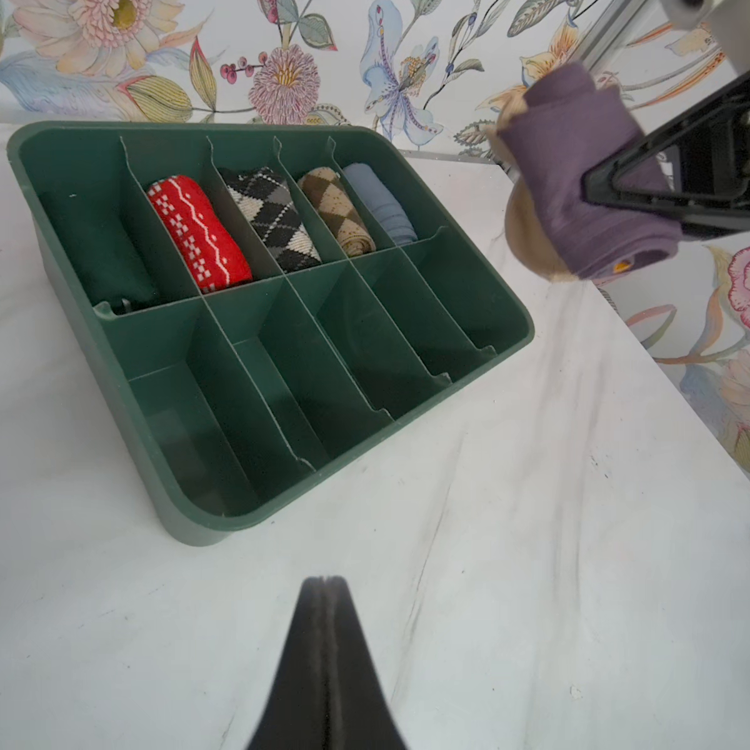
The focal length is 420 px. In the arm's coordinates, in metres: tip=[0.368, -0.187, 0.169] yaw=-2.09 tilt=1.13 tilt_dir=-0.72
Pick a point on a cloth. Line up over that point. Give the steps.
Cloth: pixel (183, 207)
Going straight down, the gripper lands at: (198, 653)
Gap right in the image ≈ -0.059 m
Gap up in the image ≈ 0.230 m
Image right, in the arm's axes = (cos(yaw), sin(yaw)) = (cos(-2.09), sin(-2.09)) = (-0.496, -0.868)
Image up, in the arm's axes = (-sin(yaw), cos(yaw)) = (0.868, -0.496)
Move = gap right × image right + gap up × image up = -0.059 × (-0.496, -0.868) + 0.230 × (0.868, -0.496) = (0.229, -0.063) m
Target = tip + move = (0.368, -0.187) + (0.229, -0.063) = (0.597, -0.250) m
Length of the move = √(0.229² + (-0.063)²) = 0.238 m
Lined up before moving (within 0.02 m)? 0.238 ≥ 0.02, so no
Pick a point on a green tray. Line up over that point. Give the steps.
Green tray: pixel (320, 337)
Going straight down, the gripper lands at: (198, 653)
Gap right in the image ≈ 0.038 m
Gap up in the image ≈ 0.153 m
Image right, in the arm's axes = (cos(yaw), sin(yaw)) = (cos(-2.09), sin(-2.09)) = (-0.496, -0.868)
Image up, in the arm's axes = (-sin(yaw), cos(yaw)) = (0.868, -0.496)
Move = gap right × image right + gap up × image up = 0.038 × (-0.496, -0.868) + 0.153 × (0.868, -0.496) = (0.114, -0.109) m
Target = tip + move = (0.368, -0.187) + (0.114, -0.109) = (0.482, -0.296) m
Length of the move = √(0.114² + (-0.109)²) = 0.158 m
Lined up before moving (within 0.02 m)? 0.158 ≥ 0.02, so no
